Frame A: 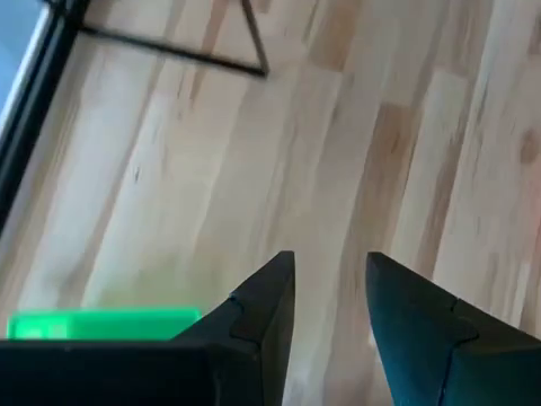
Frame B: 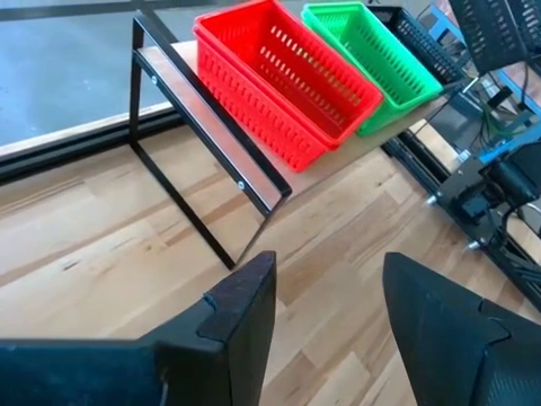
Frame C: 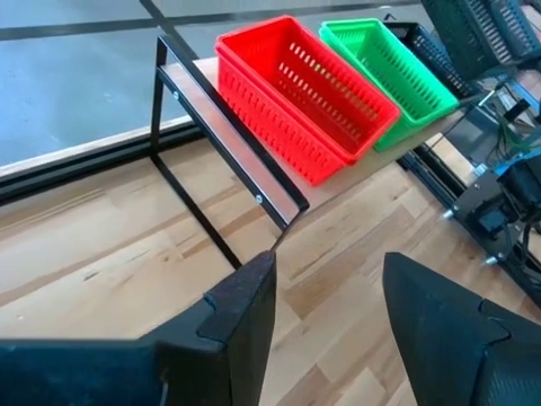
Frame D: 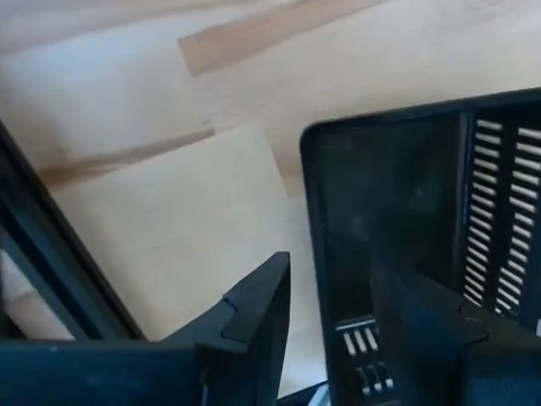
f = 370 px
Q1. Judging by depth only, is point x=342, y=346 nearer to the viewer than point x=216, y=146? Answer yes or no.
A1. no

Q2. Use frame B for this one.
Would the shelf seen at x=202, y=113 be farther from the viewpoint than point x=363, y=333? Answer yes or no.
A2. no

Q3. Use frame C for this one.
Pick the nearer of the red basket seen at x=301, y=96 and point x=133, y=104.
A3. the red basket seen at x=301, y=96

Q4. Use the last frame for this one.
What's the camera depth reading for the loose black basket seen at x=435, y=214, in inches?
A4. 8.2 inches

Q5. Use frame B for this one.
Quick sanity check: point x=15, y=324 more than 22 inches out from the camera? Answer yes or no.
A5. no

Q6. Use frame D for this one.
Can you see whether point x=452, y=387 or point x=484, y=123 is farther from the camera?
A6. point x=484, y=123

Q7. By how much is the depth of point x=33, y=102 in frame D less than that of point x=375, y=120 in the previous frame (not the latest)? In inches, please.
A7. 6.6 inches

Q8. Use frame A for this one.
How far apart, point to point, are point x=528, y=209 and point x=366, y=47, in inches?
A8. 8.7 inches

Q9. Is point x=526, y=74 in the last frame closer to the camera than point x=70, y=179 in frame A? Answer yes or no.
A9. yes

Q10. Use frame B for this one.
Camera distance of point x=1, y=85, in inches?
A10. 56.5 inches

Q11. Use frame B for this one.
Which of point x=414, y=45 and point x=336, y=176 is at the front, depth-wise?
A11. point x=414, y=45

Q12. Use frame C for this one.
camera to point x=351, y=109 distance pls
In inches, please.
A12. 13.7 inches

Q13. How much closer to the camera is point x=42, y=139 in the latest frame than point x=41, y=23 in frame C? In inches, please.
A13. 61.1 inches

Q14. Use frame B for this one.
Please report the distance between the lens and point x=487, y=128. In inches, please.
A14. 90.8 inches

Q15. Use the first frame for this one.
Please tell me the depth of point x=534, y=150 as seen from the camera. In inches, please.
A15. 12.9 inches

